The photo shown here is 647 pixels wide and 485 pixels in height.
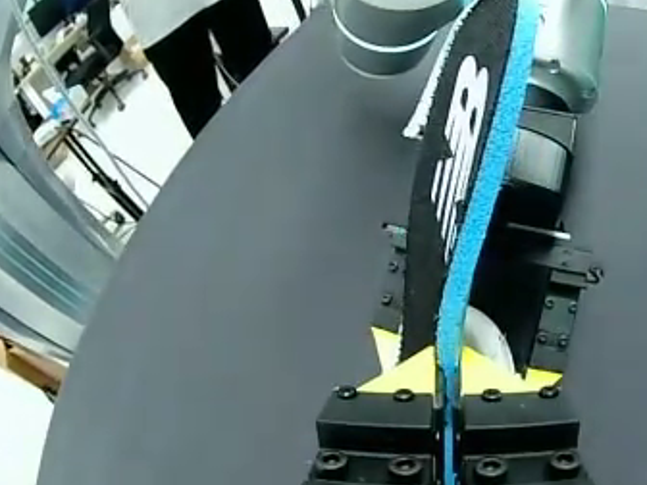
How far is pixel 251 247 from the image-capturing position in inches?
15.84

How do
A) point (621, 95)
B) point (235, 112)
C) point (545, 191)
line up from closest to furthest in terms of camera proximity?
point (545, 191) → point (621, 95) → point (235, 112)

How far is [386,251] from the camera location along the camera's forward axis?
1.104ft

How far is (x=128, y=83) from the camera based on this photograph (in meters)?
3.249

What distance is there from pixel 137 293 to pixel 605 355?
464mm

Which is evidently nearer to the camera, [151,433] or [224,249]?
[151,433]

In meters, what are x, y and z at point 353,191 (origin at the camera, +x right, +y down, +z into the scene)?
(0.028, -0.049, 0.387)

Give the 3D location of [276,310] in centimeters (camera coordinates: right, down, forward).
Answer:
(-4.3, 5.9, 35.0)

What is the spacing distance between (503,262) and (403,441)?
153mm

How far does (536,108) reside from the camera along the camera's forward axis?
18.7cm

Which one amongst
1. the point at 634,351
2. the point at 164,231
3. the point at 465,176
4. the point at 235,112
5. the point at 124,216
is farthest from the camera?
the point at 124,216

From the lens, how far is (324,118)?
0.469 metres

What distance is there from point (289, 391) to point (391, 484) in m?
0.251

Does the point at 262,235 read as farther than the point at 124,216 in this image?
No

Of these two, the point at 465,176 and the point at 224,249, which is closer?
the point at 465,176

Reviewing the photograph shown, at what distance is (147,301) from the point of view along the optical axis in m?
0.427

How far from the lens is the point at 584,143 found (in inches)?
12.12

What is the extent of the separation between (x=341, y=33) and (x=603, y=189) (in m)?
0.266

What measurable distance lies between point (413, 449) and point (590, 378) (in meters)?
0.213

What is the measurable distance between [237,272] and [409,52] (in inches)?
10.08

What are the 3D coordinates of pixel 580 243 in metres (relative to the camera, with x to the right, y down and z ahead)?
(0.195, 0.004, 0.266)

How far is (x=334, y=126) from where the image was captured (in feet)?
1.490

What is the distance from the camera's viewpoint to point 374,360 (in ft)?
0.956
